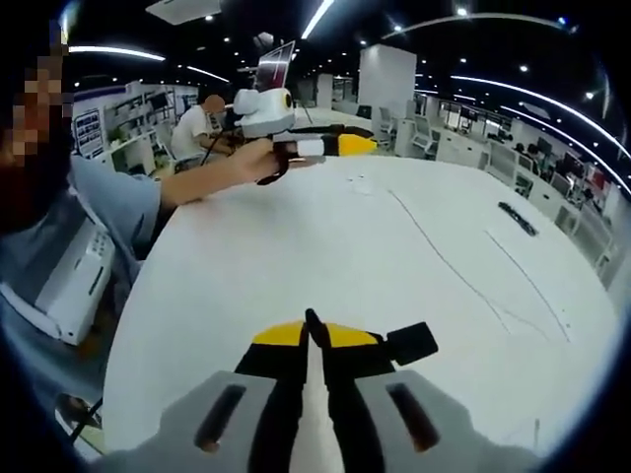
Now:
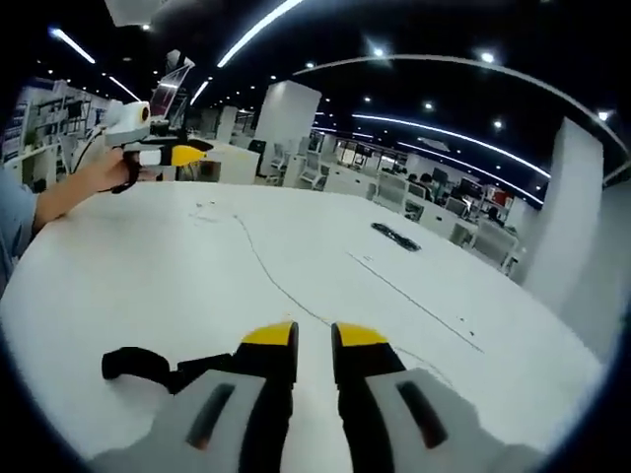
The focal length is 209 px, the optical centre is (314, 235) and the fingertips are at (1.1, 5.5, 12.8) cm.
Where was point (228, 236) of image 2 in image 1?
[387, 210]
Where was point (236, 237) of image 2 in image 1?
[396, 212]
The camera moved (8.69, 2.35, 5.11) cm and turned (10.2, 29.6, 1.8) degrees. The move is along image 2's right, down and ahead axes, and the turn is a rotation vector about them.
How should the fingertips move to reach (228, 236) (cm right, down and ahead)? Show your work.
Same point in image 1: (387, 210)
Lens distortion: too large to triangulate
Depth ≈ 32.7 cm
Right of the camera ≈ -14.4 cm
Down from the camera ≈ 0.1 cm
Offset = (right, down, depth) − fingertips = (-14.4, 0.1, 32.7) − (1.1, 5.5, 12.8) = (-15.5, -5.4, 19.9) cm
Between the fingers? no
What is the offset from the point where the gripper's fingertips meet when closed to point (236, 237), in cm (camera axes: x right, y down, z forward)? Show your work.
Same point in image 1: (396, 212)
Lens distortion: too large to triangulate
Depth ≈ 32.7 cm
Right of the camera ≈ -12.9 cm
Down from the camera ≈ 0.4 cm
Offset = (right, down, depth) − fingertips = (-12.9, 0.4, 32.7) − (1.1, 5.5, 12.8) = (-14.0, -5.1, 19.9) cm
Between the fingers? no
